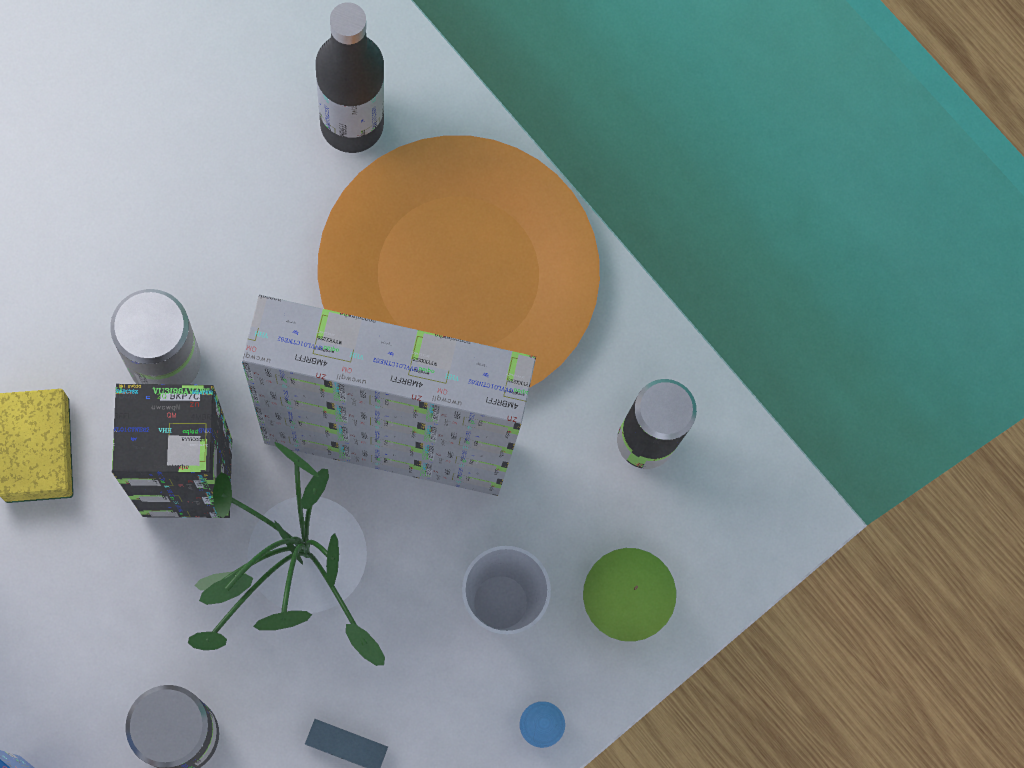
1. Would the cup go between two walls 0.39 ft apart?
Yep.
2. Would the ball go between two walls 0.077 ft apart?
Nope.
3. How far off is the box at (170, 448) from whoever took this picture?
The camera is 5.0 ft from the box at (170, 448).
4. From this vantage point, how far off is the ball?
I'd say 5.4 ft.
